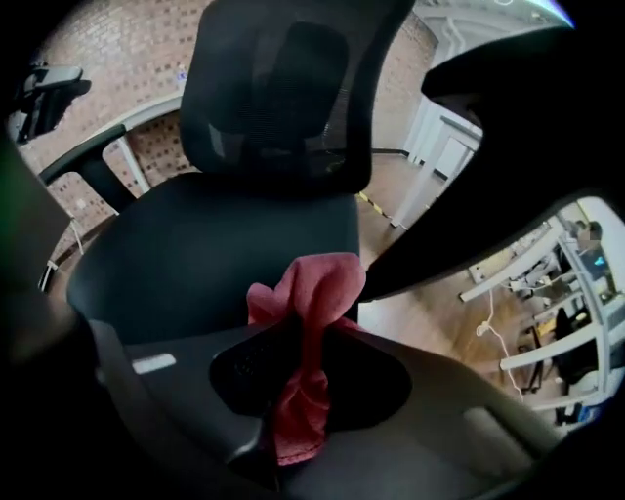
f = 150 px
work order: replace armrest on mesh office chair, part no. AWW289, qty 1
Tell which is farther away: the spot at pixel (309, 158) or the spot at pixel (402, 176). It's the spot at pixel (402, 176).
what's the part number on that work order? it's AWW289
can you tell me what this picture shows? it's a wide, distorted view of a gripper holding a reddish cloth in front of a black office chair, with a brick wall and some desks around the room.
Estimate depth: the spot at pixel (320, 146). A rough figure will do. Somewhere near 236 millimetres.
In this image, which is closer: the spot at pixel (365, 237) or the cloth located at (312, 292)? The cloth located at (312, 292) sits closer.
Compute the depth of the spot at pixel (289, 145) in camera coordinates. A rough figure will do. I'd estimate 245 millimetres.
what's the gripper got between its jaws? a crumpled reddish-pink cloth is held between the gripper's jaws.
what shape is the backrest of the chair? it's roughly rectangular with rounded lower corners.
